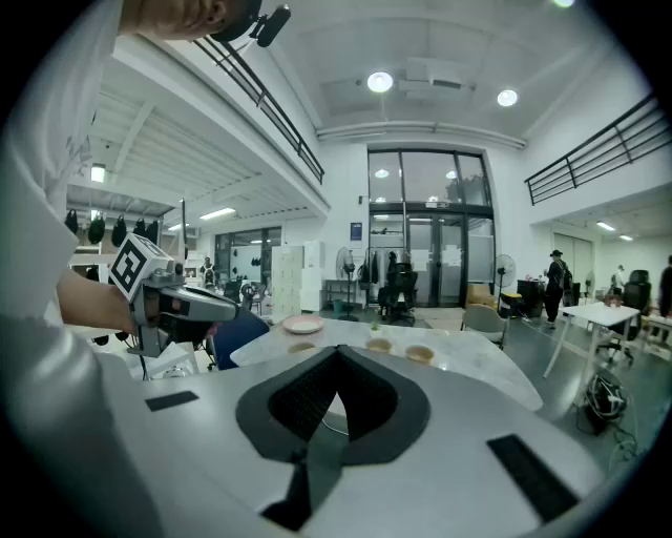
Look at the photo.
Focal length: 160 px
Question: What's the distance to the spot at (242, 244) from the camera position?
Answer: around 188.5in

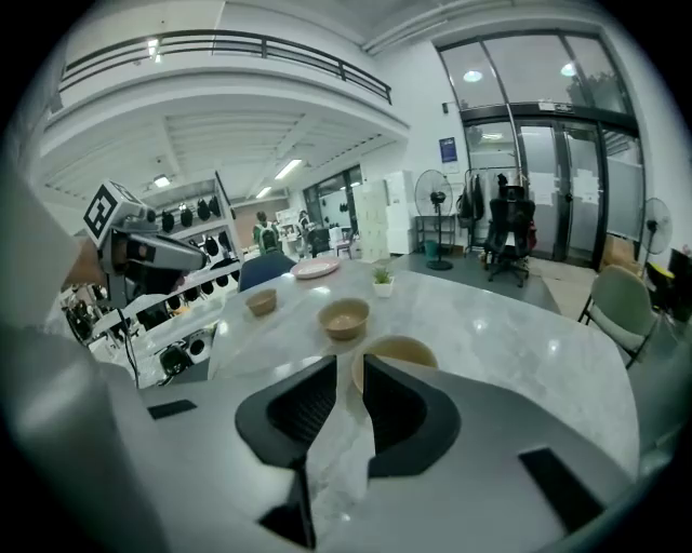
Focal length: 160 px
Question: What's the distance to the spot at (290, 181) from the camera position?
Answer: around 184.5in

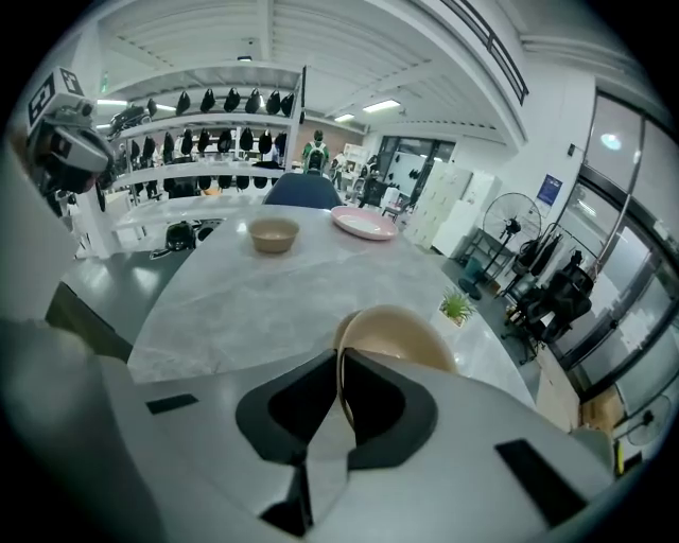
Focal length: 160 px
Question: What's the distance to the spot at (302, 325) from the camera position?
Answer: around 8.8in

